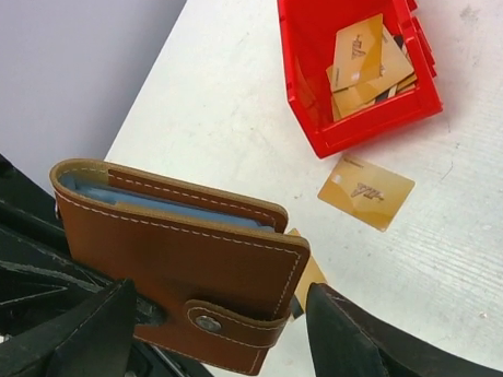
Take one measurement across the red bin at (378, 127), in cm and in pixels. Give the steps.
Physical size ≈ 12.6 cm
Edges: (285, 76), (423, 35)
Apparent size = √((423 − 285)² + (76 − 35)²) = 144 px
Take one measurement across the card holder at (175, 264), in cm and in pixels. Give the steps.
Physical size ≈ 8.1 cm
Edges: (67, 241), (294, 297)
Apparent size = √((294 − 67)² + (297 − 241)²) = 234 px
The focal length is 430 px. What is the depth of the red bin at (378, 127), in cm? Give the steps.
Distance = focal length × physical size / apparent size = 430 × 12.6 / 144 = 37.6 cm
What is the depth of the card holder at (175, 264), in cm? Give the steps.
Distance = focal length × physical size / apparent size = 430 × 8.1 / 234 = 14.9 cm
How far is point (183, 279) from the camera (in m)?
0.15
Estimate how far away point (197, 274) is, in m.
0.14
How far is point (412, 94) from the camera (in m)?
0.37
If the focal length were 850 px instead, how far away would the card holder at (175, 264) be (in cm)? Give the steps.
Distance = focal length × physical size / apparent size = 850 × 8.1 / 234 = 29.4 cm
